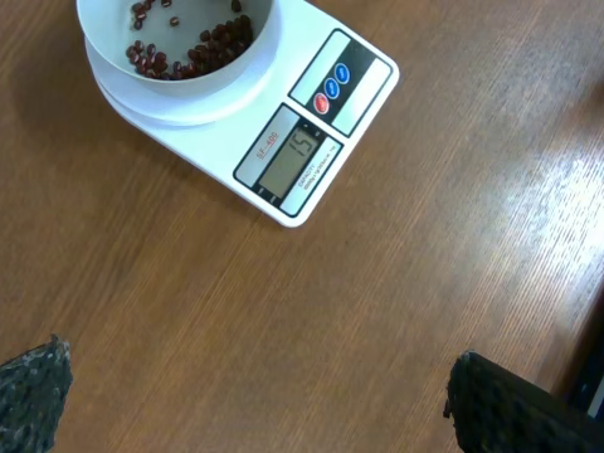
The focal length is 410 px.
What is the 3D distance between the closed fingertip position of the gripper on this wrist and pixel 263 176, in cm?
21.1

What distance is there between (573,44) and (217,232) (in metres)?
0.33

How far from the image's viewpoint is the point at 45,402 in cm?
8.0

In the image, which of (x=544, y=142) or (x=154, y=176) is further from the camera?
(x=544, y=142)

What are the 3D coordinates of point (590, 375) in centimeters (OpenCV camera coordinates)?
(20.2, 10.5, 30.4)

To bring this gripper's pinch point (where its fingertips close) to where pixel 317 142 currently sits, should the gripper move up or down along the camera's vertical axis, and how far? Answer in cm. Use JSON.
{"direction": "up", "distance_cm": 9.5}

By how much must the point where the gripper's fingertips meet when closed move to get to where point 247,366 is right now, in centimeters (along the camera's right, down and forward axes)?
(-3.0, 6.7, 19.5)

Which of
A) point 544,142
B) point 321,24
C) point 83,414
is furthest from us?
point 544,142

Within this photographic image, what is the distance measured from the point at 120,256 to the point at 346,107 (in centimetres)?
20.2

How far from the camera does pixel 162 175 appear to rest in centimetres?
30.6

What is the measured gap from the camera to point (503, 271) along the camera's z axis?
31.8cm

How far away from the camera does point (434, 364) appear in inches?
11.90

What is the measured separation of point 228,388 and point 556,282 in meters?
0.26

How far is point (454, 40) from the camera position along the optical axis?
1.133 feet

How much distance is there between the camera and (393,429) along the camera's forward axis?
29.2 cm

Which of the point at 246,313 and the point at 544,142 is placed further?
the point at 544,142

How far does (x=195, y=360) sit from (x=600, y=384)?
0.28 metres

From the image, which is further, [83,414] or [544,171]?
[544,171]

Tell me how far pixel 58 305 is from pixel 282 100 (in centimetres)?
22.4

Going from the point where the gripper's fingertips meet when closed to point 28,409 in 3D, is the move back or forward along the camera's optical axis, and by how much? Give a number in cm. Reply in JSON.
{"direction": "back", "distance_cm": 2.0}

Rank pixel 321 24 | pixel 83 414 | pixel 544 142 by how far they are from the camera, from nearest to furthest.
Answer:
pixel 83 414 → pixel 321 24 → pixel 544 142

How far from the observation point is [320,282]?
0.997ft

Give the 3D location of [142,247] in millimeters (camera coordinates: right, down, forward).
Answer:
(-119, 16, 296)

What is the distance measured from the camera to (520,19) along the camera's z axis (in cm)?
35.4

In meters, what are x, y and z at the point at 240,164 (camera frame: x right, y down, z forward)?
(-0.044, -0.045, 0.291)

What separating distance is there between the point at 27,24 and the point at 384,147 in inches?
12.24

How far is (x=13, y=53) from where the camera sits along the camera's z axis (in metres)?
0.31
